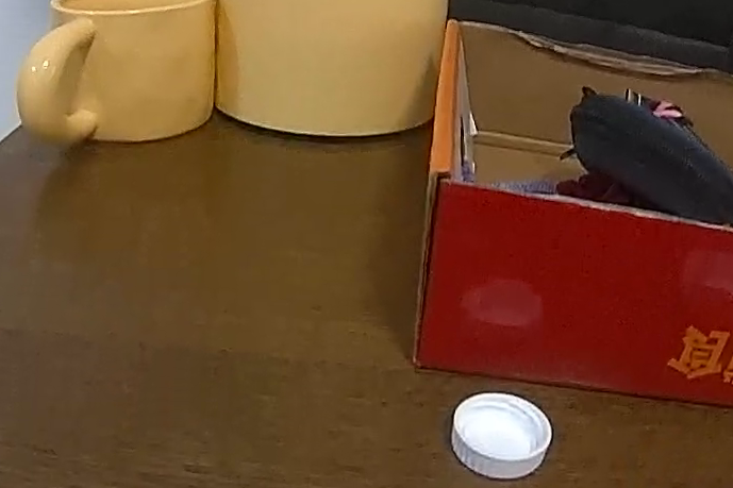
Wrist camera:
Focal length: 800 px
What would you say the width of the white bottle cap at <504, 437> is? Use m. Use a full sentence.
The white bottle cap at <504, 437> measures 0.031 meters across.

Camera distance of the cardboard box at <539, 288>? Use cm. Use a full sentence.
The camera is separated from the cardboard box at <539, 288> by 24.6 centimeters.

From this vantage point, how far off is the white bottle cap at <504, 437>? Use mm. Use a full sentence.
Looking through the camera, the white bottle cap at <504, 437> is about 234 millimeters away.

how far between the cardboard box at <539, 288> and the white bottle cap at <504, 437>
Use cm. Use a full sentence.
The cardboard box at <539, 288> and the white bottle cap at <504, 437> are 4.8 centimeters apart.

